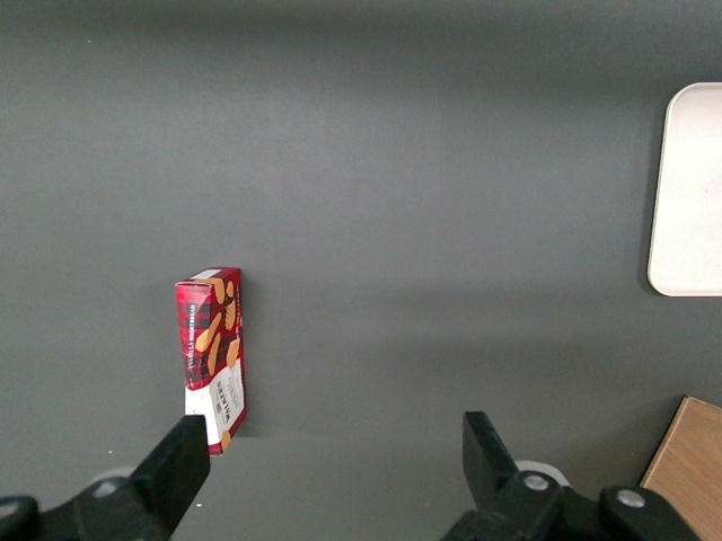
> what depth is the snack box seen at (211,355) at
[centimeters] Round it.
About 47 cm.
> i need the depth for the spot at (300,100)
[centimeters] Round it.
I'd estimate 51 cm.
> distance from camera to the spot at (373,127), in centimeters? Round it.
I'd say 52 cm.
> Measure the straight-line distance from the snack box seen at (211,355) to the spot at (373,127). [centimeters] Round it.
32 cm
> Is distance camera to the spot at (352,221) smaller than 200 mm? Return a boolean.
False
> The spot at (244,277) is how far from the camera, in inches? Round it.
21 in from the camera.
